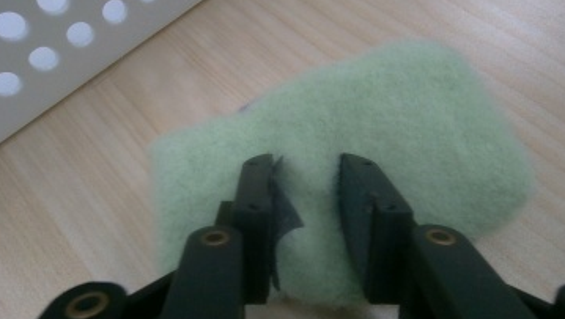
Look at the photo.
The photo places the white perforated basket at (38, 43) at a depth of 112 millimetres.
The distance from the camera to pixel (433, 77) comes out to 121 millimetres.
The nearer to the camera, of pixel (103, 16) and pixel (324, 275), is pixel (324, 275).
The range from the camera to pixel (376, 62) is 137 millimetres.
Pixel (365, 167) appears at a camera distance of 91 millimetres.
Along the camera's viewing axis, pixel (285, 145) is 107 millimetres out.
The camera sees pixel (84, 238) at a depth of 117 millimetres.
